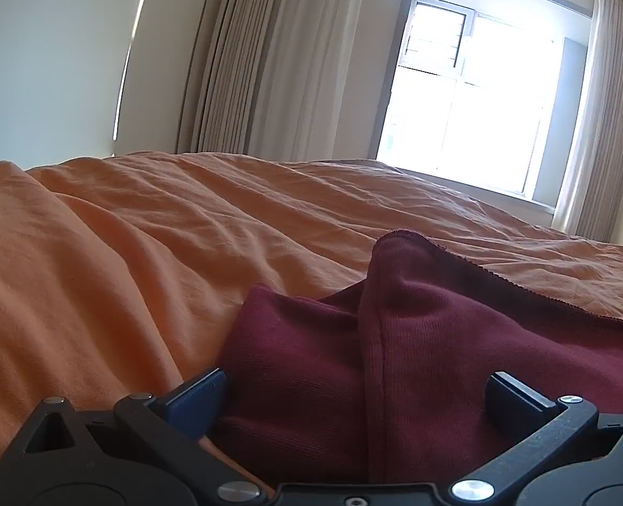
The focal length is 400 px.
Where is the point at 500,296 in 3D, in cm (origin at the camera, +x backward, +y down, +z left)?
(-23.4, 2.6, -11.9)

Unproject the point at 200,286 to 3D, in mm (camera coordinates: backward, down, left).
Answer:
(-230, 19, 65)

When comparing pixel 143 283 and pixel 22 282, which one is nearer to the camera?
pixel 22 282

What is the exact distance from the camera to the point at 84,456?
6.4 cm

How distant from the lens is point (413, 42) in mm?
2971

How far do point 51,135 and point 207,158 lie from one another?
140.0 centimetres

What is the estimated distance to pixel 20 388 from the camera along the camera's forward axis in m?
0.085

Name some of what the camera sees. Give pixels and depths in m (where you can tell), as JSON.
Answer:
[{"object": "window", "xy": [475, 94]}, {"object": "orange bed cover", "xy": [111, 259], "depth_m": 0.170}, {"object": "small dark red garment", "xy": [432, 340]}]

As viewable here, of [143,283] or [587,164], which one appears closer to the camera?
[143,283]

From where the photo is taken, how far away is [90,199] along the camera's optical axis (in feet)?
1.004

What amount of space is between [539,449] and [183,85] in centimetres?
288.3

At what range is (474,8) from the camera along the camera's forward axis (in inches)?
110.71

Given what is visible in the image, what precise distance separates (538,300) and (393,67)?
2.623 metres

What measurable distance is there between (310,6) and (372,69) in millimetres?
624

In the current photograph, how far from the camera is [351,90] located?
2558 millimetres

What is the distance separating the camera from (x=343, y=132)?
2.638 metres

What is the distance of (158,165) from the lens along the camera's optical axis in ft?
1.411

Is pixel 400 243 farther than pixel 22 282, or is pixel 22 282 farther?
pixel 400 243
